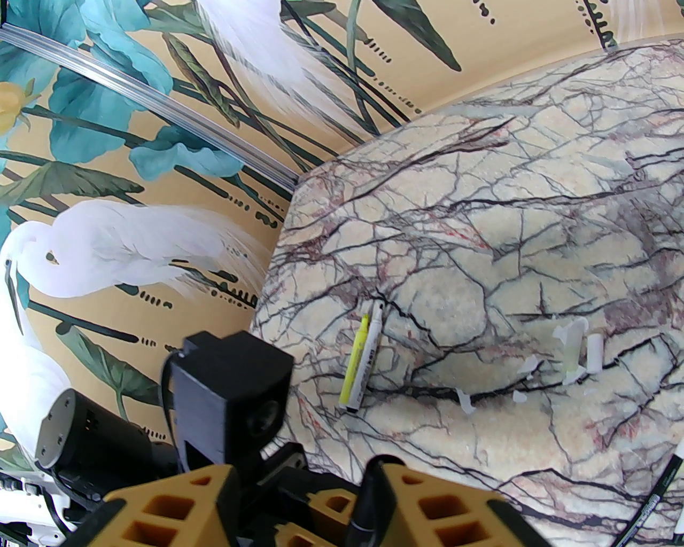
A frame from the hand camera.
### If I poke the left side of the marble at <526, 209>, as seen in the image, does it move closer to the yellow highlighter at <359, 341>?
No.

### Which appears later when sweeping across the photo from right to left, the marble at <526, 209> or the white marker at <364, 369>?
The white marker.

### Scrolling through this picture from its upper end, which of the marble at <526, 209> or the white marker at <364, 369> do you come across first?
The marble.

